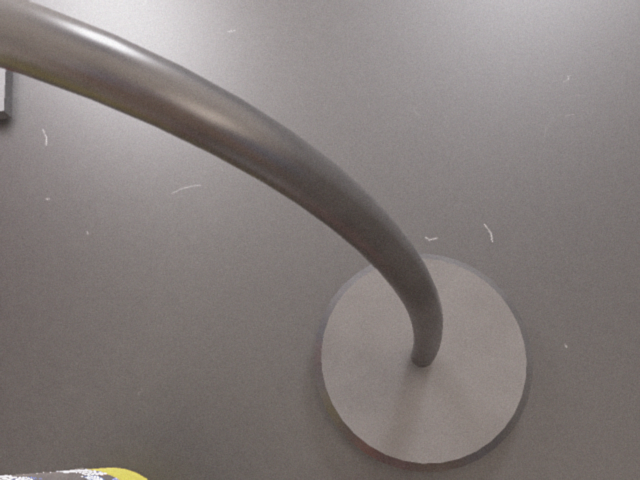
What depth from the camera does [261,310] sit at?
0.420 metres

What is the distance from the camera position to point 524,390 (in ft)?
1.236

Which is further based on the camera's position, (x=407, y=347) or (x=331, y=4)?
(x=331, y=4)

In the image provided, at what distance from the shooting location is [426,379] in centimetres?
38.2

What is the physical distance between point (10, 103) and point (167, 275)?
0.619 feet

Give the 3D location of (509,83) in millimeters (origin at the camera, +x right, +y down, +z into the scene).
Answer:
(137, -113, 460)

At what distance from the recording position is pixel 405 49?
0.475 meters

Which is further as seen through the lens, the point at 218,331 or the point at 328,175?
the point at 218,331

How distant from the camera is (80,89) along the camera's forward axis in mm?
125

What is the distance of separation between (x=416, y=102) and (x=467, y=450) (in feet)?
0.788

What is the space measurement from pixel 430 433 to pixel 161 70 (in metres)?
0.301

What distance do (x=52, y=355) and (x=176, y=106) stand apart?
1.123 ft

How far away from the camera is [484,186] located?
1.432 feet

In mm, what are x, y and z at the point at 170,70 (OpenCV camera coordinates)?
(-30, -34, 129)

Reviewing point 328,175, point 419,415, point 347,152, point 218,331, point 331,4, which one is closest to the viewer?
point 328,175

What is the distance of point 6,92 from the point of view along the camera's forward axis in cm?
47.7

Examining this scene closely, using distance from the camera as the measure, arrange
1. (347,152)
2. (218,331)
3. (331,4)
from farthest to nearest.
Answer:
1. (331,4)
2. (347,152)
3. (218,331)

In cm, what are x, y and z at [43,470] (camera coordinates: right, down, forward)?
(-17.3, 14.4, 39.8)

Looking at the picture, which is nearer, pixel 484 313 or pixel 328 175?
pixel 328 175

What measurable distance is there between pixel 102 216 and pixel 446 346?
0.828ft

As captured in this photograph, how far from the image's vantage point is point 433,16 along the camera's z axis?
48.2cm

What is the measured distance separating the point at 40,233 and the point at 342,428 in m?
0.251

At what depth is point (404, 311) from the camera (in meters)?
0.395
